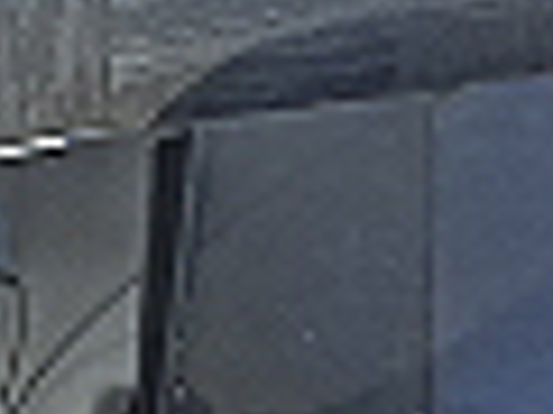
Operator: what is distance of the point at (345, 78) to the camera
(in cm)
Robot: 78.5 centimetres.
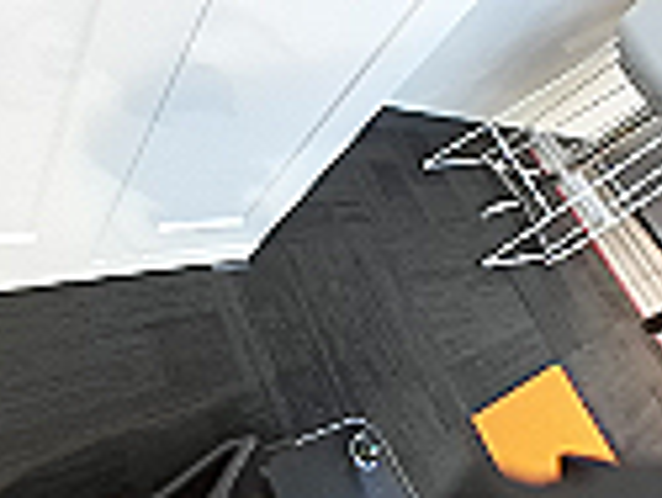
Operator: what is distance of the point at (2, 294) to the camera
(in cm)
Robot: 80.2 centimetres.
